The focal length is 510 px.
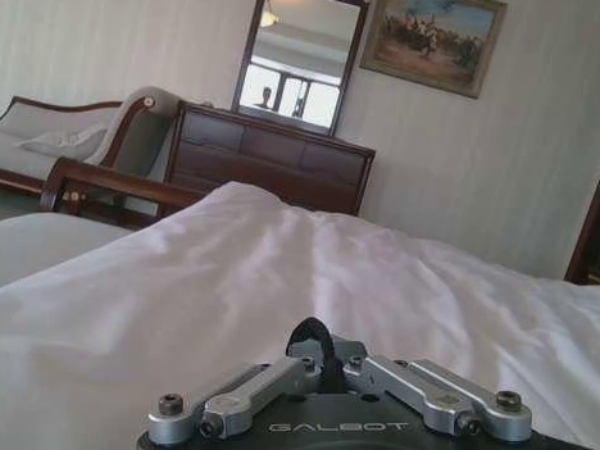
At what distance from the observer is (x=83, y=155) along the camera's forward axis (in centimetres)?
273.9

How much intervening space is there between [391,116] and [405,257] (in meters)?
2.490

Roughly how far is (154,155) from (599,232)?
2917 millimetres

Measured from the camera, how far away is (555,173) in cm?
339.3

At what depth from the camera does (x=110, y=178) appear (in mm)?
1463

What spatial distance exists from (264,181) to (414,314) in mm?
2368

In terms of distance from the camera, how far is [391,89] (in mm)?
3330

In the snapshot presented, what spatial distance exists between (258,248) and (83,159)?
7.547 ft

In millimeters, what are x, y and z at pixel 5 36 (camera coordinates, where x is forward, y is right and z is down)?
(3252, -1895, -1215)

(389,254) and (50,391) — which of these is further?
(389,254)

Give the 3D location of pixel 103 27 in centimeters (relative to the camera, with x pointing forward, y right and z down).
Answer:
(326.2, -126.6, -127.1)

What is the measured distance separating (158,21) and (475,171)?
7.506 feet

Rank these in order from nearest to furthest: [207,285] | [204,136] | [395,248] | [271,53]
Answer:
[207,285] < [395,248] < [204,136] < [271,53]

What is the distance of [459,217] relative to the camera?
345.0 cm

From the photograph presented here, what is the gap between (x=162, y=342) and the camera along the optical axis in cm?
36.1

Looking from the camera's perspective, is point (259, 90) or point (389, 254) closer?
point (389, 254)

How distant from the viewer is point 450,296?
0.745 meters

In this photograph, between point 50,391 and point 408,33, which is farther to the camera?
point 408,33

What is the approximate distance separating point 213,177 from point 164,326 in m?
2.601

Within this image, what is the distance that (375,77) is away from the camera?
3.319 metres

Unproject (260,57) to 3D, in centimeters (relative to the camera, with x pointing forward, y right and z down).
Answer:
(326.5, -25.1, -107.5)

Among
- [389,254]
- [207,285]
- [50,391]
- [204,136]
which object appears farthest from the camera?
[204,136]

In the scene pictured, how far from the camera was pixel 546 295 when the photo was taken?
116.3cm
